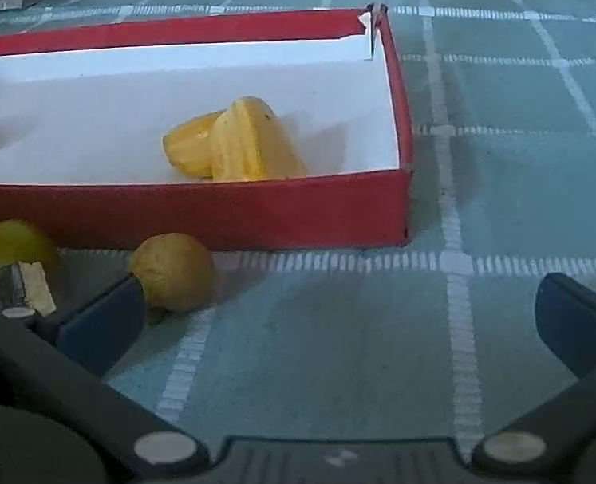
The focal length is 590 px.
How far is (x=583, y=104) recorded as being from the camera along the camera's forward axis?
319 millimetres

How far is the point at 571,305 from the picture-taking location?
10.9 centimetres

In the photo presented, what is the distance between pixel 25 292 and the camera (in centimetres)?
16.4

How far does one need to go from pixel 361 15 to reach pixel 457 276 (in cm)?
20.8

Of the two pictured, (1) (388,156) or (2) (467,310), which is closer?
(2) (467,310)

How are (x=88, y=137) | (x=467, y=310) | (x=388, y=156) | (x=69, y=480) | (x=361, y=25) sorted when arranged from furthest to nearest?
(x=361, y=25)
(x=88, y=137)
(x=388, y=156)
(x=467, y=310)
(x=69, y=480)

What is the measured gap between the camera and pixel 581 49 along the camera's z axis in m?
0.389

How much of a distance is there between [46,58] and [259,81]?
15.9 cm

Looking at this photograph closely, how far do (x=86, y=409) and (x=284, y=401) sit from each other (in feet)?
0.375

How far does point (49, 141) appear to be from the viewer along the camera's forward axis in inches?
12.22

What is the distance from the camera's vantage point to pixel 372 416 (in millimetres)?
170

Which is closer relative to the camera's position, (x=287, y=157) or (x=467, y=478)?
(x=467, y=478)

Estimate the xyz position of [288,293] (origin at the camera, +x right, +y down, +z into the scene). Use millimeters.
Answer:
(-4, 18, 214)

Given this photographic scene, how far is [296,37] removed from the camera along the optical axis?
0.363 metres

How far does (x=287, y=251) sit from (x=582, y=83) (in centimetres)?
24.0

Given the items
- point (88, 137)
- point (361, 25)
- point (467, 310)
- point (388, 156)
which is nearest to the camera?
point (467, 310)

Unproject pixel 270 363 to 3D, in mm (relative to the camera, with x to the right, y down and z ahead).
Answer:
(-9, 40, 190)

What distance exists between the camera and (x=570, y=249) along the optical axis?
0.222 m

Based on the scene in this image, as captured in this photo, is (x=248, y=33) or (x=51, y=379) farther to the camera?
(x=248, y=33)

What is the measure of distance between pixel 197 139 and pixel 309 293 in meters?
0.093

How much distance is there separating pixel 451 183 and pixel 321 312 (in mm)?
98

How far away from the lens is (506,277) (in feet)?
0.701

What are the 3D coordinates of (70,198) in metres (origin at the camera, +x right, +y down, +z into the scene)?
(-0.087, -0.014, 0.217)
